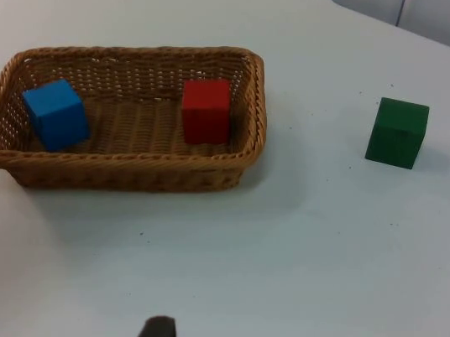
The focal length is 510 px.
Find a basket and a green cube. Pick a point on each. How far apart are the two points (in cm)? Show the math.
Basket: pixel (123, 167), depth ≈ 47.9 cm
Green cube: pixel (398, 132), depth ≈ 52.5 cm
Difference in the image plane ≈ 27.6 cm
Depth difference = 52.5 - 47.9 = 4.6 cm
Distance = √(difference in the image plane² + depth difference²) = √(27.6² + 4.6²) = 28.0 cm
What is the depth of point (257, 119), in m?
0.513
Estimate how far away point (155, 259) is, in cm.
48.0
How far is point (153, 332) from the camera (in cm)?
10.7
